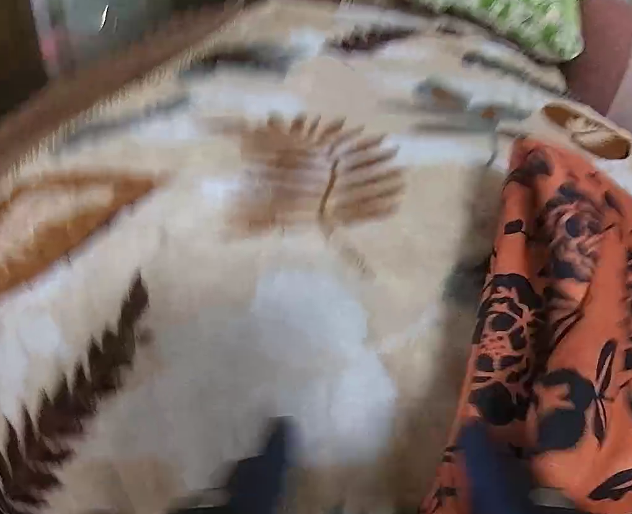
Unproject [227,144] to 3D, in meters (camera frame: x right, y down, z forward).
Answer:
(-0.065, -0.083, 0.267)

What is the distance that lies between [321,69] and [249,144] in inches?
6.63

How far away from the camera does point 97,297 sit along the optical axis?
179 millimetres

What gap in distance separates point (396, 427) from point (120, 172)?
24.1 centimetres

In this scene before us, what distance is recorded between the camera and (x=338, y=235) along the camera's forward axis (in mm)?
198

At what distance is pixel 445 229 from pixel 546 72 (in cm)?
44.7

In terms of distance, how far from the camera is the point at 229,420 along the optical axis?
5.50 inches

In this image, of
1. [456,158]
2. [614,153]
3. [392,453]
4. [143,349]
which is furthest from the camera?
[614,153]

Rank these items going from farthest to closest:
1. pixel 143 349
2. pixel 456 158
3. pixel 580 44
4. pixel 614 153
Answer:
pixel 580 44
pixel 614 153
pixel 456 158
pixel 143 349

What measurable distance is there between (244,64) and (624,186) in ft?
1.405

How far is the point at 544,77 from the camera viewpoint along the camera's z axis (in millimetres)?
450

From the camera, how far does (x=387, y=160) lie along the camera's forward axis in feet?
0.859

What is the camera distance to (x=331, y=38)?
44.4cm

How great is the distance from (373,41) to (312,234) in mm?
368

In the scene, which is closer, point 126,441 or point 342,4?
point 126,441

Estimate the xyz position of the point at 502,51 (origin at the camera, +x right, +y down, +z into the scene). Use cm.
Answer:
(24.3, -30.6, 44.1)

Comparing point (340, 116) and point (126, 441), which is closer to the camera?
point (126, 441)

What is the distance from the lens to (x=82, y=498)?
0.121 m

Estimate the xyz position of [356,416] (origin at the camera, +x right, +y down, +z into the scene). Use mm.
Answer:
(15, 63, 141)

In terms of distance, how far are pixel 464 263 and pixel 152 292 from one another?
166 mm

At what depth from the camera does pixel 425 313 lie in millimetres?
174

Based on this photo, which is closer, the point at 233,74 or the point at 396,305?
the point at 396,305

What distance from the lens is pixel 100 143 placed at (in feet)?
0.896
